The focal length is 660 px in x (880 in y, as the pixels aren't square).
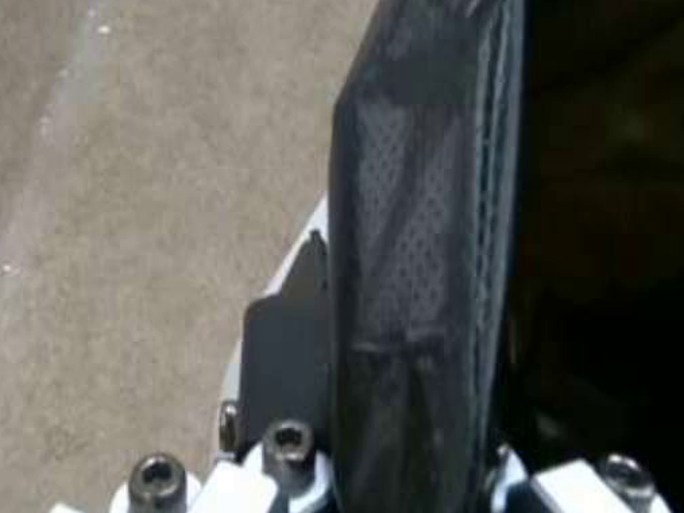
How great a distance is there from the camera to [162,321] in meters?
0.556

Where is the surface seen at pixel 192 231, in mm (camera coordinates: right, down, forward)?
(-143, -18, 613)

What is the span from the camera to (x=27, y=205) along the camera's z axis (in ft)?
2.000

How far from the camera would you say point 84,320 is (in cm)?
54.7

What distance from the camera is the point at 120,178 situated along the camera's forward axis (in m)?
0.640

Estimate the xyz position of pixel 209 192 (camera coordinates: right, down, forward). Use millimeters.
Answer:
(-133, -48, 643)

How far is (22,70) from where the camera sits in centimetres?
71.3

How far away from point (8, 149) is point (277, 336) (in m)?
0.631

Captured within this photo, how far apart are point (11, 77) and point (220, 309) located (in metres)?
0.348

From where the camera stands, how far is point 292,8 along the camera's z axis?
2.695 feet

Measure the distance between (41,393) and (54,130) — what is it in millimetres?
250

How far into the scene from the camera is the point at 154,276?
0.582m

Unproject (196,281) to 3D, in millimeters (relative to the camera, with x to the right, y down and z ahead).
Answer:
(-133, 17, 583)

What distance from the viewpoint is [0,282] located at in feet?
1.835

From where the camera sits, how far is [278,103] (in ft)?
2.379

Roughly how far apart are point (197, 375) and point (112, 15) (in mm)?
417
